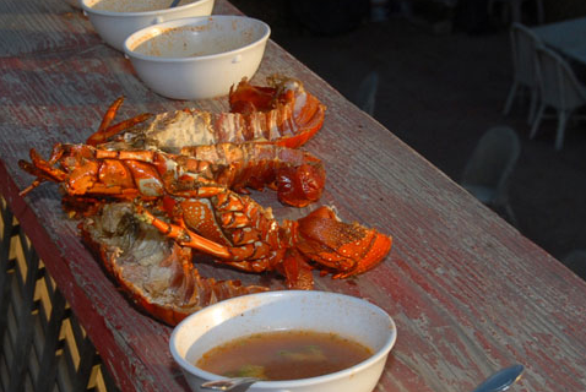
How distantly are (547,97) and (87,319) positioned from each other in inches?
312

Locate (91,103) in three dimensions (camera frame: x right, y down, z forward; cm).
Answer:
(-36, -16, 214)

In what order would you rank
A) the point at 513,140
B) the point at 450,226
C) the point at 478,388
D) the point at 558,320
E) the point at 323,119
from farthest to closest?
the point at 513,140 → the point at 323,119 → the point at 450,226 → the point at 558,320 → the point at 478,388

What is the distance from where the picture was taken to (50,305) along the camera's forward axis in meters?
2.22

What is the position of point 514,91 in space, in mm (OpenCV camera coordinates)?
(1704, -807, 9580)

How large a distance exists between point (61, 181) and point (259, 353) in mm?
503

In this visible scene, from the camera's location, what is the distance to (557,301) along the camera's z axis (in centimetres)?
144

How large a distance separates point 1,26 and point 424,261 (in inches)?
52.8

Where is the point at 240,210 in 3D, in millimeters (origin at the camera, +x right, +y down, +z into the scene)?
(-67, 18, 1567)

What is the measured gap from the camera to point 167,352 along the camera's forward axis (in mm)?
1403

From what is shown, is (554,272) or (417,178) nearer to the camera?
(554,272)

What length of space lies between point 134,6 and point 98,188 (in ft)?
2.77

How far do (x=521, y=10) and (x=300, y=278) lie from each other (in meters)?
10.8

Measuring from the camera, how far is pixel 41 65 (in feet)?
7.64

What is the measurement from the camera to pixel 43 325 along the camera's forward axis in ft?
7.51

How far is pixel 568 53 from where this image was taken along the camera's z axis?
363 inches

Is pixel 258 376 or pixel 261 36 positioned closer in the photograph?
pixel 258 376

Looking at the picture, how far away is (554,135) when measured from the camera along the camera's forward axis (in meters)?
9.57

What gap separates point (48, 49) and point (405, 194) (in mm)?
961

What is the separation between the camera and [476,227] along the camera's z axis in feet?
5.43

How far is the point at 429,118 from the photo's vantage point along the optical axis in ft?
32.6

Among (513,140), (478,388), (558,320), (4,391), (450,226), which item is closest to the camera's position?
(478,388)

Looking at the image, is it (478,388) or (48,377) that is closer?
(478,388)
